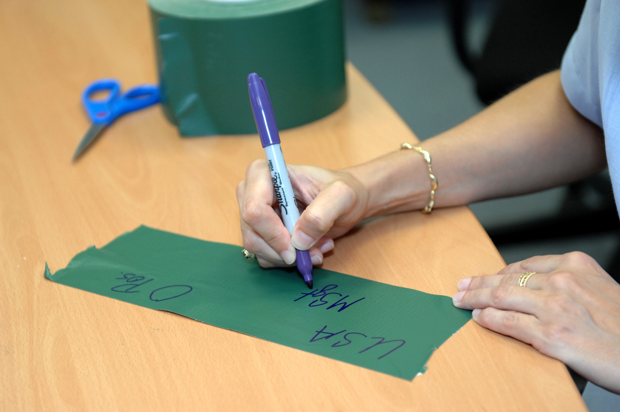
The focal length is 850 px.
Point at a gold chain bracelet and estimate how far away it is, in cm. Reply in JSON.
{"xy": [430, 174], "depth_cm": 60.1}
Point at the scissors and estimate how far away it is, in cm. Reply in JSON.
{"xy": [112, 106], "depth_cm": 75.0}
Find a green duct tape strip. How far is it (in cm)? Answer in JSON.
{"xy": [268, 300], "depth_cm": 52.4}
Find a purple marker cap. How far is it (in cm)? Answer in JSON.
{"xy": [262, 110], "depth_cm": 54.2}
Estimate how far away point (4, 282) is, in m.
0.549
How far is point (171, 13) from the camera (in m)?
0.671
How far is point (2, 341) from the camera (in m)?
0.502
